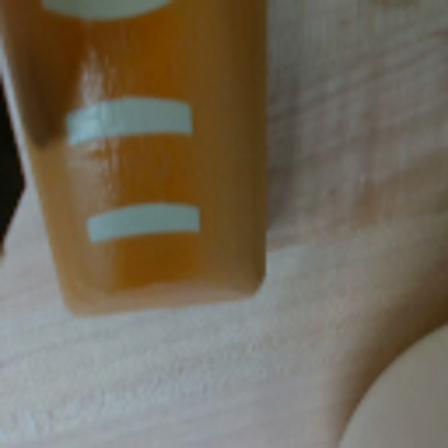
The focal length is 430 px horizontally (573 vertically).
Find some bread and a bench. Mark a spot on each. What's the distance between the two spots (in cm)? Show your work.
Bread: at (148, 148), depth ≈ 7.5 cm
Bench: at (334, 194), depth ≈ 10.8 cm
Gap in the image plane ≈ 4.1 cm
Depth gap = 10.8 − 7.5 = 3.3 cm
Distance = √(gap in the image plane² + depth gap²) = √(4.1² + 3.3²) = 5.3 cm
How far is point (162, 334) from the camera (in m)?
0.123
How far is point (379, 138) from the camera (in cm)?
10.2
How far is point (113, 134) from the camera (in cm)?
7.4
